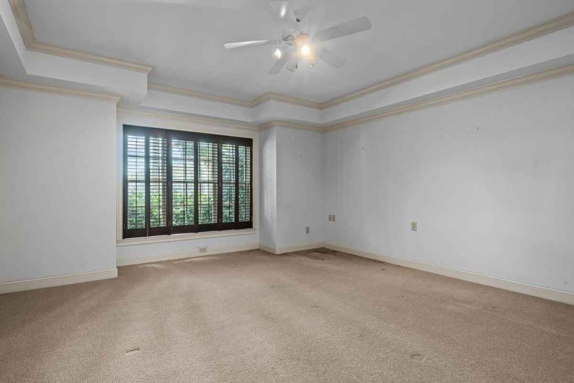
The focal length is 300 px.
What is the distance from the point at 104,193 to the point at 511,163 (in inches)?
202

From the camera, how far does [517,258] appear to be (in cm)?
350

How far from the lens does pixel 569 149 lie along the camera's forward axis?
10.3ft

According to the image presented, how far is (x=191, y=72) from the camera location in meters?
4.14

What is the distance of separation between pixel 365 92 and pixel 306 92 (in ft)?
3.12

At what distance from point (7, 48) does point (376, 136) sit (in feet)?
15.6

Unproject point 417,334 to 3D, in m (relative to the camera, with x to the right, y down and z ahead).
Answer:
(1.08, 1.19, 2.49)

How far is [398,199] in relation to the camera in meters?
4.78

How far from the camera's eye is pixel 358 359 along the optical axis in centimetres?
214

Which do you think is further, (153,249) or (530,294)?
(153,249)

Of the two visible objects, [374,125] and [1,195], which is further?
[374,125]

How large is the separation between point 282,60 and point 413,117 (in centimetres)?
246

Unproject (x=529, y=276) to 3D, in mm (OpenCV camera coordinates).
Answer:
(2742, 956, 3398)

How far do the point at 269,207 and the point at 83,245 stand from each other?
296cm

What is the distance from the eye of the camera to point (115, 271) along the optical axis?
408 cm

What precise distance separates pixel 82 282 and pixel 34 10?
10.0 ft

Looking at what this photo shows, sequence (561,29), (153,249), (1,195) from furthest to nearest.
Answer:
(153,249)
(1,195)
(561,29)

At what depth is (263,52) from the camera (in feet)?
11.7

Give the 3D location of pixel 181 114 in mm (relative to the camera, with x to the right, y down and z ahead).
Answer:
(-1776, -1283, 5043)

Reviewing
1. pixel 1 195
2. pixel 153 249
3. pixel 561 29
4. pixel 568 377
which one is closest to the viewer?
pixel 568 377

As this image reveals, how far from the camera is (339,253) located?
5582mm

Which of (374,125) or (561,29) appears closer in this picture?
(561,29)

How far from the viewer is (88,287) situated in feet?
12.1
